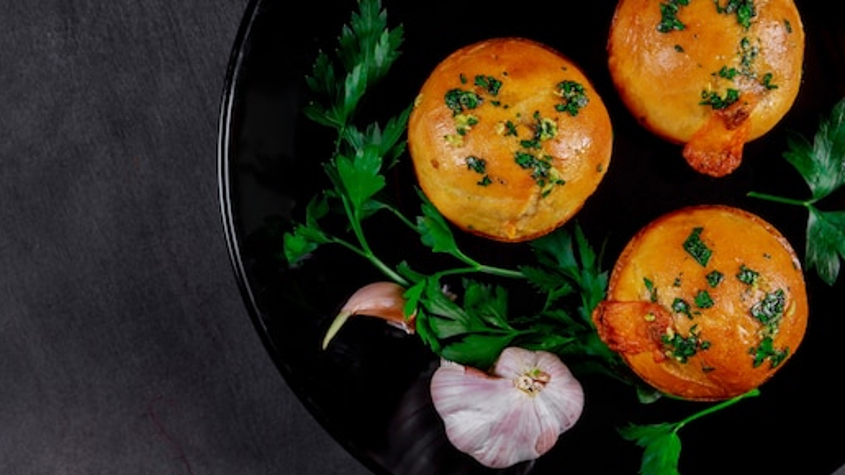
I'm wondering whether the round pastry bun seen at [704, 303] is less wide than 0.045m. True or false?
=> false
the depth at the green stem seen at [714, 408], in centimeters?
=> 51.1cm
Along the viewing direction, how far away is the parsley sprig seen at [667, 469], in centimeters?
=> 51.1cm
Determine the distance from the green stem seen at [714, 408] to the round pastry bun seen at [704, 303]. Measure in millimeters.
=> 49mm
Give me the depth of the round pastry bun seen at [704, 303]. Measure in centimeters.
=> 48.4cm
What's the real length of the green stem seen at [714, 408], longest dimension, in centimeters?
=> 3.4cm
